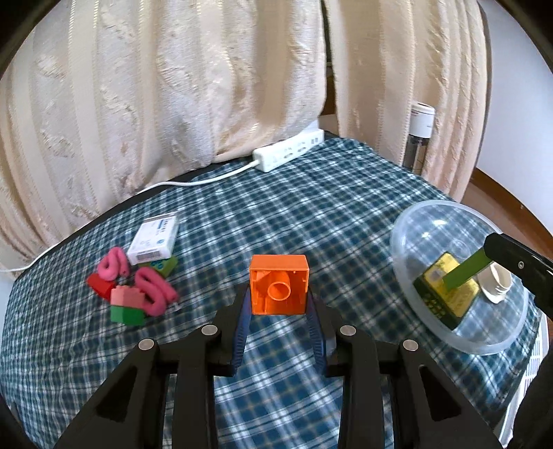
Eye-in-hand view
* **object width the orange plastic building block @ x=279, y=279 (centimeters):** 3
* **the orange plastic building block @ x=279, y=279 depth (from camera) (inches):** 4
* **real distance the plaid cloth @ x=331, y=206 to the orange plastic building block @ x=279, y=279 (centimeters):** 22
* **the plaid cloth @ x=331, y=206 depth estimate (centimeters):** 31
